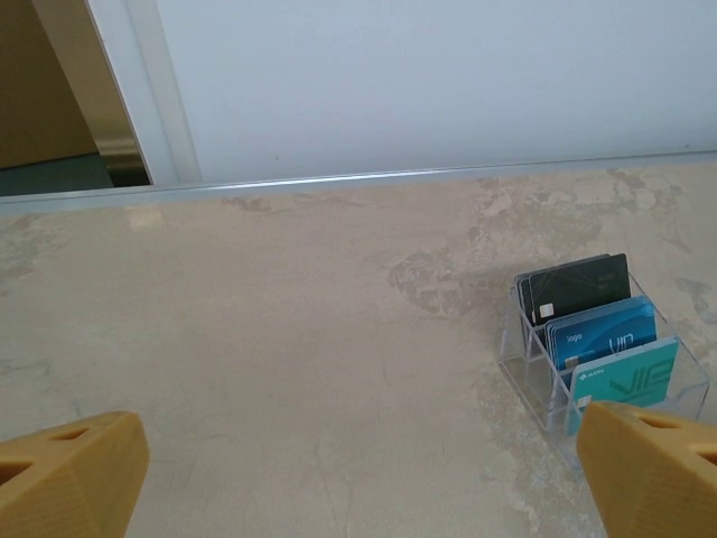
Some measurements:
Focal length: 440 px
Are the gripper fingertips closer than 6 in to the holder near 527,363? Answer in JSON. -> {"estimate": false}
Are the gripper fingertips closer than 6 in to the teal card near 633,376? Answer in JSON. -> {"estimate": false}
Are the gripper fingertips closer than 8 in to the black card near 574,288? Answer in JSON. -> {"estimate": false}
